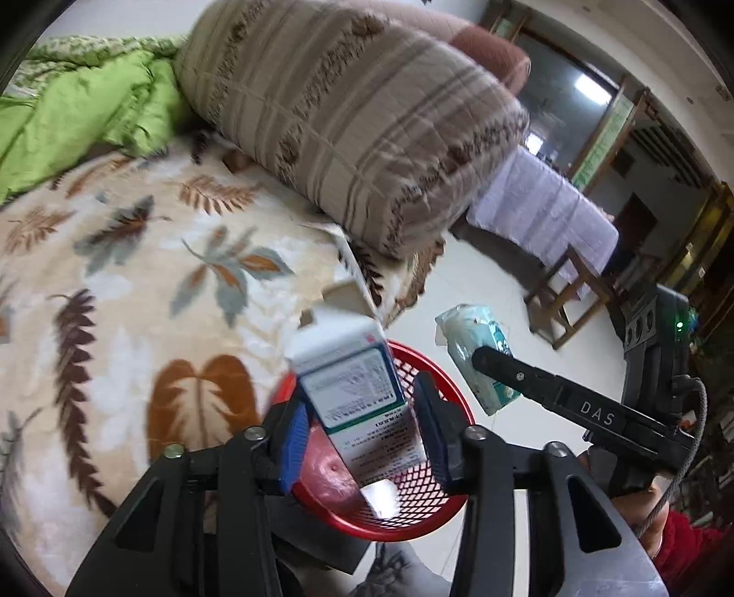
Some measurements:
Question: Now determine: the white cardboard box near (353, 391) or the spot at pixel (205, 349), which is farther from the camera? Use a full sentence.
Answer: Looking at the white cardboard box near (353, 391) and the spot at pixel (205, 349), the one further back is the spot at pixel (205, 349).

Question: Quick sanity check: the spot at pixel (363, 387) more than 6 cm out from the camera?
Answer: Yes.

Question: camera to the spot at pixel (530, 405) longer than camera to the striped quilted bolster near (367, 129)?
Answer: Yes.

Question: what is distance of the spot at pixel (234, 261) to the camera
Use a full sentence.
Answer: The range from the camera to the spot at pixel (234, 261) is 30.9 cm.

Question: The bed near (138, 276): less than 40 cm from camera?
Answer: Yes.

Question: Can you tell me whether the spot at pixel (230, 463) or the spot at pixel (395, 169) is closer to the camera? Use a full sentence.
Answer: Checking the spot at pixel (230, 463) against the spot at pixel (395, 169), the one with less depth is the spot at pixel (230, 463).

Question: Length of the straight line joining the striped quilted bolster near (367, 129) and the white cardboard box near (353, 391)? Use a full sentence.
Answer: Between the striped quilted bolster near (367, 129) and the white cardboard box near (353, 391), the distance is 35.9 cm.

